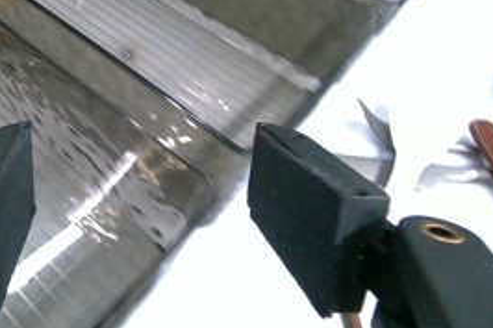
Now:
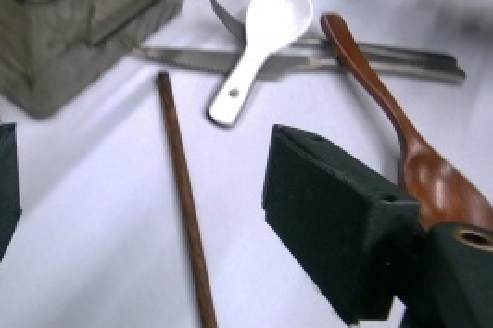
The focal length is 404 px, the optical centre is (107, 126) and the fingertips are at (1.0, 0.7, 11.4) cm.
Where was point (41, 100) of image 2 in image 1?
[208, 201]
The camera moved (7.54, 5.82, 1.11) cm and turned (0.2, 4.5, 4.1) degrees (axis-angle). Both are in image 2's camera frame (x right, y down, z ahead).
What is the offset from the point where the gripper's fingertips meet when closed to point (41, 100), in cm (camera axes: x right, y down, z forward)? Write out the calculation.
Same point in image 1: (208, 201)
Lens distortion: small
With the camera's turn undone = (208, 201) rotated by (-0.2, -4.5, -4.1) degrees = (180, 195)
Shift in x = 180 - 41 = 139 px
Pixels from centre = 180 - 107 = 73 px
Depth = (focal length · move right - pixels from centre · move ahead) / shift = (404 · 7.54 - 73 · 1.11) / 139 = (3046.16 - 81.03) / 139 = 2965.13 / 139 = 21.3 cm
Right of the camera = (x - centre x) · depth / focal length = (41 - 107) · 21.3 / 404 = -3.5 cm
Down from the camera = (y - centre y) · depth / focal length = (100 - 126) · 21.3 / 404 = -1.4 cm
Offset = (right, down, depth) - fingertips = (-3.5, -1.4, 21.3) - (1.0, 0.7, 11.4) = (-4.5, -2.1, 9.9) cm
Between the fingers? no
